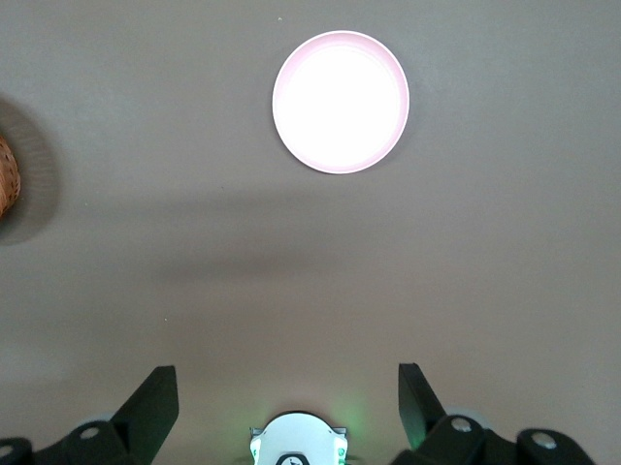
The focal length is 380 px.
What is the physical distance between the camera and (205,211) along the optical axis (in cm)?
61.1

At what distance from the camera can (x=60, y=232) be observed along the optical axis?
63.1cm

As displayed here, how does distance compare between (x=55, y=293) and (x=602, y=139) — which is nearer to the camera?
(x=602, y=139)

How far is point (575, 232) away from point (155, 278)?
69.9cm

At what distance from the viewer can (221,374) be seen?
69.3cm

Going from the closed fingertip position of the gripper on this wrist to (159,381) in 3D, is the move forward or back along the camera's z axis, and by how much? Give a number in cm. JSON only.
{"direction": "back", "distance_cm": 2.9}

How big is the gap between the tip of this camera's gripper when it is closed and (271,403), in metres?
0.605

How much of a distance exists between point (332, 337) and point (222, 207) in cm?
29.4

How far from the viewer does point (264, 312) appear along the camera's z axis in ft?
2.150

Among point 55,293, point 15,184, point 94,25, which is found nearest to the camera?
point 94,25

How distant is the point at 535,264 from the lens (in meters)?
0.612

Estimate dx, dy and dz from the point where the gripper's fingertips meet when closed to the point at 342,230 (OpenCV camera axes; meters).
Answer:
(0.058, -0.066, 0.446)

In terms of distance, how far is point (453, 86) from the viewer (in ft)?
1.788

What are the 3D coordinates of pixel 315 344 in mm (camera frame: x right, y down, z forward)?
(5, 197, 668)

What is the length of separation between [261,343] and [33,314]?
419 mm

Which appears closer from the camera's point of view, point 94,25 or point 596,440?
point 94,25

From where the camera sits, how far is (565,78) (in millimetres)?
536

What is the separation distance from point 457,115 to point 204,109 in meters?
0.381

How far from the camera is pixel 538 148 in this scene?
1.847ft

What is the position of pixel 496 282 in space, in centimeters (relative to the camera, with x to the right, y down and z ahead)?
(30.6, 8.1, 62.3)

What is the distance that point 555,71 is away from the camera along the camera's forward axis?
0.533 metres

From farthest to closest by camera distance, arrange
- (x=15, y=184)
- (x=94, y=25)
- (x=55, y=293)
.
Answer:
(x=55, y=293)
(x=15, y=184)
(x=94, y=25)

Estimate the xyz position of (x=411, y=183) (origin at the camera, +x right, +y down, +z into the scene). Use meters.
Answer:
(0.154, -0.079, 0.585)

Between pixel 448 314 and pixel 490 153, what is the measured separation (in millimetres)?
273

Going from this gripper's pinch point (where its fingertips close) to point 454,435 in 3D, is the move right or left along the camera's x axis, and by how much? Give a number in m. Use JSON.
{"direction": "right", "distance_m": 0.049}

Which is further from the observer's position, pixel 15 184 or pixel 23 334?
pixel 23 334

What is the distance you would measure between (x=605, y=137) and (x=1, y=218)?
3.094 ft
